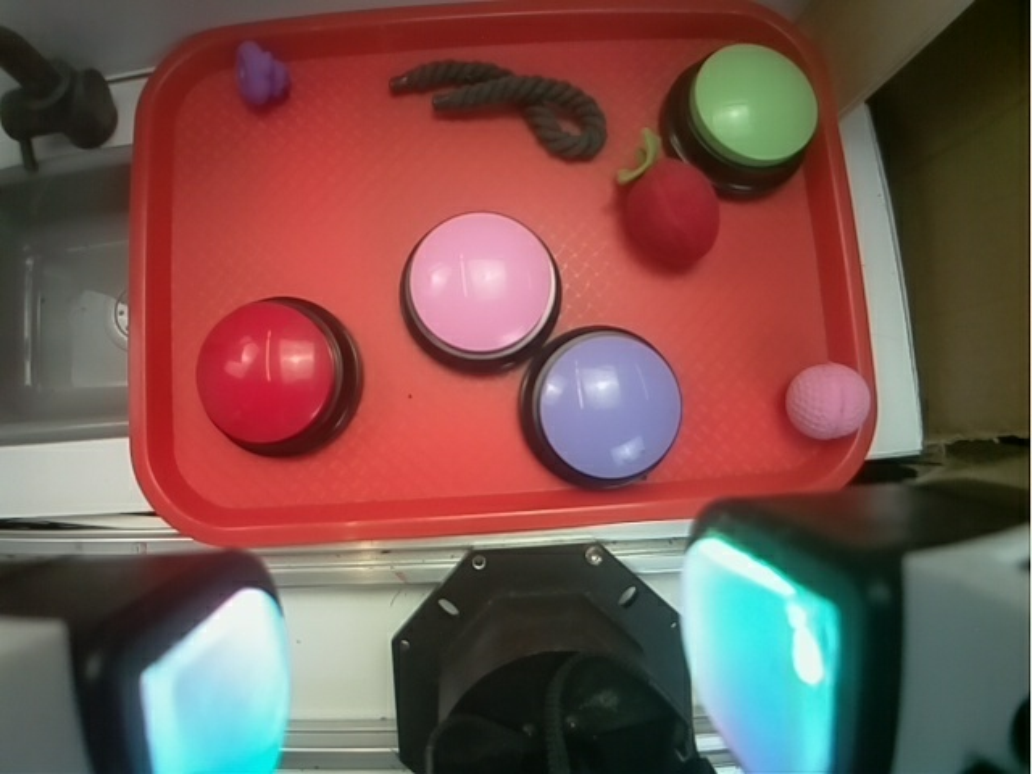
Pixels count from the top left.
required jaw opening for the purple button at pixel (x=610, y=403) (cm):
8
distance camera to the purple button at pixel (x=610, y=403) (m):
0.26
